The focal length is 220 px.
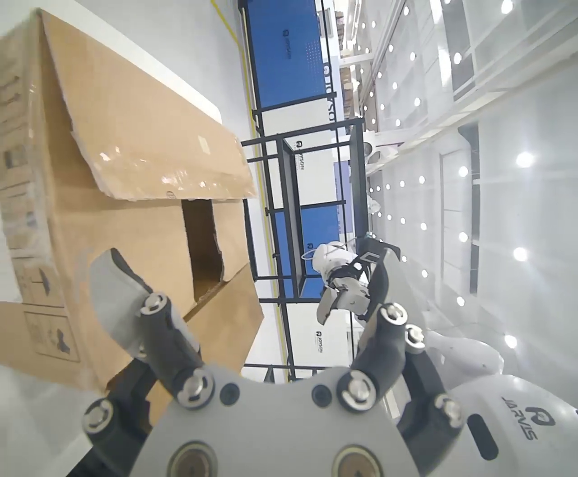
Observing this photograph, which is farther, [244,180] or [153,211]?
[244,180]

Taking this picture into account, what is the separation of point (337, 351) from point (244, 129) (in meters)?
3.44

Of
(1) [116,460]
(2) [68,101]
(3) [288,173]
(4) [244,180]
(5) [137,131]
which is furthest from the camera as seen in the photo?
(3) [288,173]

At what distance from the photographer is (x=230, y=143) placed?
0.33 m

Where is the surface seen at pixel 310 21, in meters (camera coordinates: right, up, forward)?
(0.426, 2.756, 2.524)

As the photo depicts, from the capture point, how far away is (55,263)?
0.377ft

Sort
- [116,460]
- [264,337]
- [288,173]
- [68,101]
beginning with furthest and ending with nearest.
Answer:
[264,337] > [288,173] > [68,101] > [116,460]

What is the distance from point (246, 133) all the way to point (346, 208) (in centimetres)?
166.4

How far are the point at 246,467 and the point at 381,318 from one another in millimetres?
59

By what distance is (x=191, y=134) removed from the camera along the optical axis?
0.725 ft

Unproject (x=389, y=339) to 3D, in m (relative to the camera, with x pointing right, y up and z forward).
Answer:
(0.038, -0.032, 0.070)

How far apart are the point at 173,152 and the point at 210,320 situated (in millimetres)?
191

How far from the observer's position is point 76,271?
121 millimetres

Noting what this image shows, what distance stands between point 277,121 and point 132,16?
2.11m

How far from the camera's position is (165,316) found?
7.6 centimetres

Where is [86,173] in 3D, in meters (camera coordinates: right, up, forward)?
(-0.121, 0.044, 0.132)

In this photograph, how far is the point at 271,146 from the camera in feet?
9.71

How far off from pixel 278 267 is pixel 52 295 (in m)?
3.31

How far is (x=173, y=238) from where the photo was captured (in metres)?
0.21

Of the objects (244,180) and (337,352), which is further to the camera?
(337,352)

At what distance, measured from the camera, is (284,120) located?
2.92 meters

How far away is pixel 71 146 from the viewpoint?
0.402ft
